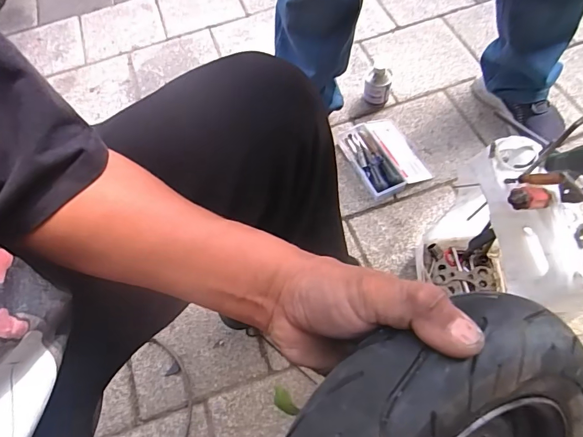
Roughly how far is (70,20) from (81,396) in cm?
125.0

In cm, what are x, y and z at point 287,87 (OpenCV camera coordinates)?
(-0.4, -11.7, 35.7)

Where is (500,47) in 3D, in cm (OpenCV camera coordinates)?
(44.8, -36.6, 85.8)

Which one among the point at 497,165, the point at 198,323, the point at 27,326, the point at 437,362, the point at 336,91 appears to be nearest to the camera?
the point at 437,362

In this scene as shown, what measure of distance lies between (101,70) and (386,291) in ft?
3.963

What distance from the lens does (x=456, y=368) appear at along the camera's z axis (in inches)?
8.11

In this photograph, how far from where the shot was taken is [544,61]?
0.801 meters

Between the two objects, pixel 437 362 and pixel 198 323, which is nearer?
pixel 437 362

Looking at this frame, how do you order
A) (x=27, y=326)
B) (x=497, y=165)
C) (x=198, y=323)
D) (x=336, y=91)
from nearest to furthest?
1. (x=27, y=326)
2. (x=497, y=165)
3. (x=198, y=323)
4. (x=336, y=91)

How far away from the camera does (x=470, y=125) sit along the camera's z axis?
957 mm

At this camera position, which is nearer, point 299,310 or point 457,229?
point 299,310

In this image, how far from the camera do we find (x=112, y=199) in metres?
0.281

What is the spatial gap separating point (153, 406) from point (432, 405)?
0.665 m

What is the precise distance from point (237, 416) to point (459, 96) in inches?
34.83

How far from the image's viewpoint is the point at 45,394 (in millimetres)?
284

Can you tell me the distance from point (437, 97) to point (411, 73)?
98 millimetres

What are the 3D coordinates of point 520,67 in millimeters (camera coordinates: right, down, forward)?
(464, -306, 813)

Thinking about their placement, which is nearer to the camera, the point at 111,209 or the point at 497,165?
the point at 111,209

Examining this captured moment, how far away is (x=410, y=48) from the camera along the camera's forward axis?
1.091 metres

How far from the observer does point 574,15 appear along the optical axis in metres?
0.732

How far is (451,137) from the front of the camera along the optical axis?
94.5 centimetres

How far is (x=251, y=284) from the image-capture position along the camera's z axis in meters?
0.278

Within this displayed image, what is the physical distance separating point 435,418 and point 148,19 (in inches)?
52.77
